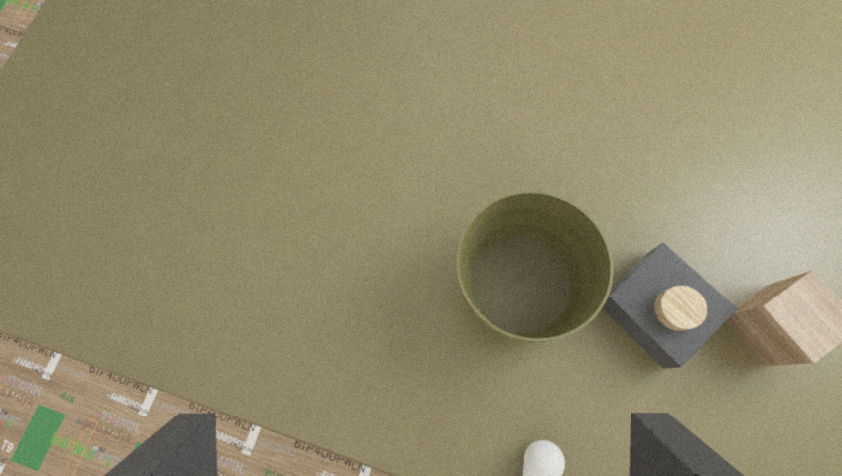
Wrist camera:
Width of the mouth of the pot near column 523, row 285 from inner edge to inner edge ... 10 cm
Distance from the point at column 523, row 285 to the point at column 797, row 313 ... 18 cm
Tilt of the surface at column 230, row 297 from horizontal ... 0°
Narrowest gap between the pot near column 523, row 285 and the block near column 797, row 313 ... 11 cm
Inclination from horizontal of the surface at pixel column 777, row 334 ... 90°
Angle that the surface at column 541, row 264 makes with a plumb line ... 90°
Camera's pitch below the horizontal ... 73°
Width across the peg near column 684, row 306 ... 3 cm
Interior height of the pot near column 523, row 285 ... 7 cm
